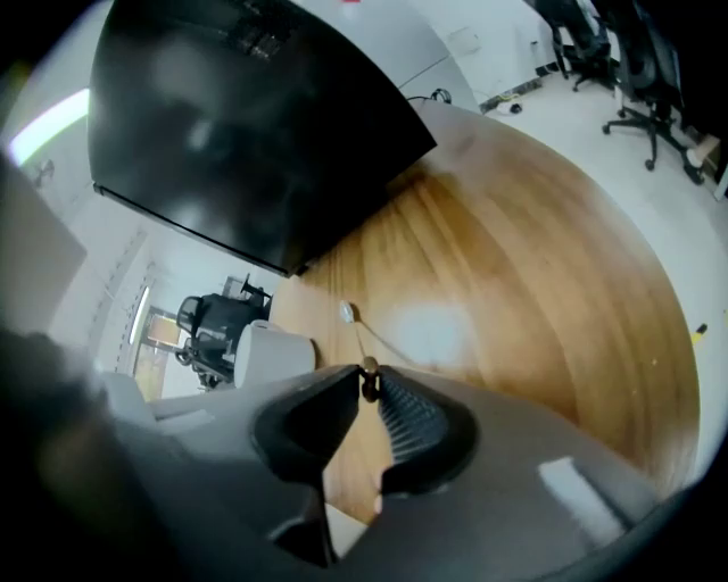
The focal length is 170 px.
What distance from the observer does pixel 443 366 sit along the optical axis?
115mm

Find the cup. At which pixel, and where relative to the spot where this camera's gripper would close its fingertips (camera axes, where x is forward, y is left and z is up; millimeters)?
(273, 352), offset (69, 99, -26)

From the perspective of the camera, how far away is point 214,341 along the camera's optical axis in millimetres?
1101

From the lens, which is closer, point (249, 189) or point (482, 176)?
point (482, 176)

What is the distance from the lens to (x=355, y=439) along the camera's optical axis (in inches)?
5.38

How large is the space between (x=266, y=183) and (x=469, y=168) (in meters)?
0.24

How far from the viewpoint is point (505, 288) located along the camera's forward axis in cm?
10.3

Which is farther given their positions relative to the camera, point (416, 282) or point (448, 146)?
point (448, 146)

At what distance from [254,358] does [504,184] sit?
30.7 cm

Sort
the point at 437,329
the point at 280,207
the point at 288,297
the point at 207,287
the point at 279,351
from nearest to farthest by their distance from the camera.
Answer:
the point at 437,329 → the point at 279,351 → the point at 280,207 → the point at 288,297 → the point at 207,287

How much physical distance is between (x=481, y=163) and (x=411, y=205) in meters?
0.10

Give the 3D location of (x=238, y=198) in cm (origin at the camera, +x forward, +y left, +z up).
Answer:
(18.8, 17.6, 11.8)

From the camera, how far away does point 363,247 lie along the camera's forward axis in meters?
0.23

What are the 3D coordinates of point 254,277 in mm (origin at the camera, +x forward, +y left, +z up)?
(2685, 1958, 113)

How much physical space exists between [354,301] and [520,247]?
0.18 metres

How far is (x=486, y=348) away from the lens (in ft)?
0.33

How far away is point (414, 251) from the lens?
17.2 centimetres

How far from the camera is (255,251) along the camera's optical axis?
0.28 meters
